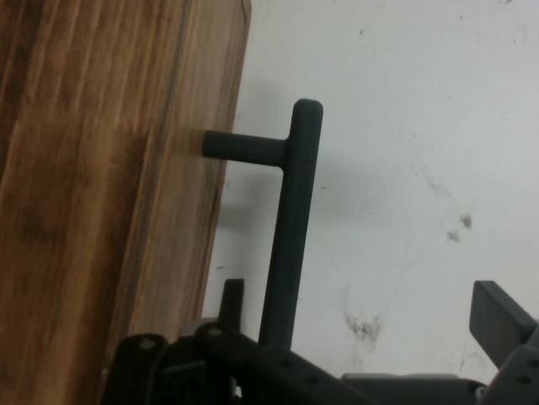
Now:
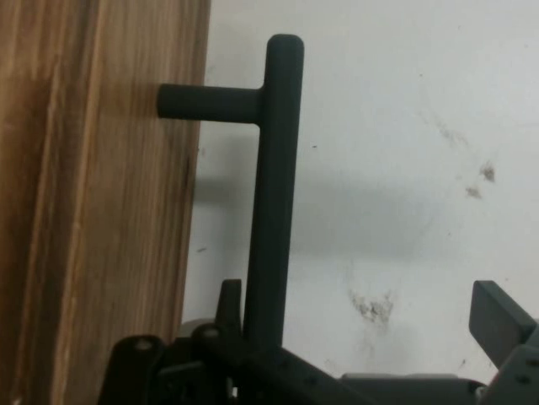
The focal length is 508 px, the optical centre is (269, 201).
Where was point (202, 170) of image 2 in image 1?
[226, 199]
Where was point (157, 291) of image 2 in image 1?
[187, 299]
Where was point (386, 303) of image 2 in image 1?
[375, 325]
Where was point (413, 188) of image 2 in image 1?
[403, 229]
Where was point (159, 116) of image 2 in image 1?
[203, 155]
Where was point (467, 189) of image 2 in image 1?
[448, 233]
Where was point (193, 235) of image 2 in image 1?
[214, 255]
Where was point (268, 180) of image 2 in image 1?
[289, 215]
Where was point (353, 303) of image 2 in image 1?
[347, 322]
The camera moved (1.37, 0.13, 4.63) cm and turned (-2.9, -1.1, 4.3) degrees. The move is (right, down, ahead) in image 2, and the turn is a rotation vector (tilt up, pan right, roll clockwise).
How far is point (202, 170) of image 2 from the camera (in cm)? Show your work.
In image 1: (226, 199)
Lens distortion: small
Without the rotation = (226, 199) rotated by (2.9, 1.1, -4.3) degrees = (235, 176)
Disparity in x = 235 - 202 = 33 px
Pixels from centre = 235 - 269 = -34 px
Depth = (focal length * move right - pixels from centre * move ahead) / disparity = (508 * 1.37 - (-34) * 4.63) / 33 = (695.96 - (-157.42)) / 33 = 853.38 / 33 = 25.9 cm
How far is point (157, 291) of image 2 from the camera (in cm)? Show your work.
In image 1: (187, 299)
Lens distortion: small
Without the rotation = (187, 299) rotated by (2.9, 1.1, -4.3) degrees = (204, 278)
Disparity in x = 204 - 157 = 47 px
Pixels from centre = 204 - 269 = -65 px
Depth = (focal length * move right - pixels from centre * move ahead) / disparity = (508 * 1.37 - (-65) * 4.63) / 47 = (695.96 - (-300.95)) / 47 = 996.91 / 47 = 21.2 cm
